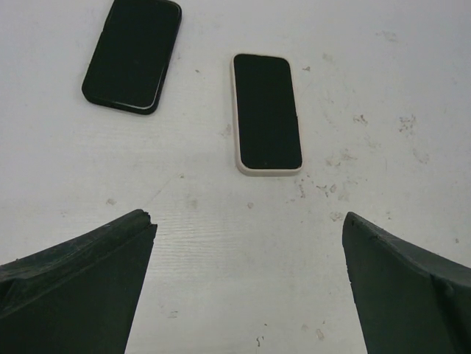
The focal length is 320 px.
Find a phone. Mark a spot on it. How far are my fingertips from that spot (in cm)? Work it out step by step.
Where the fingertips would meet: pixel (244, 217), depth ≈ 14.9 cm
Phone: pixel (126, 73), depth ≈ 33.5 cm
Ahead = object depth − fingertip depth = 33.5 − 14.9 = 18.6 cm
Right of the fingertips ≈ -13.2 cm
Down from the fingertips ≈ -13.0 cm
Distance = √(ahead² + right² + down²) = √(18.6² + (-13.2)² + (-13.0)²) = 26.3 cm
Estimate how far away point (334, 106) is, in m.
0.401
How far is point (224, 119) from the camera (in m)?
0.359
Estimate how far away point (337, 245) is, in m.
0.345
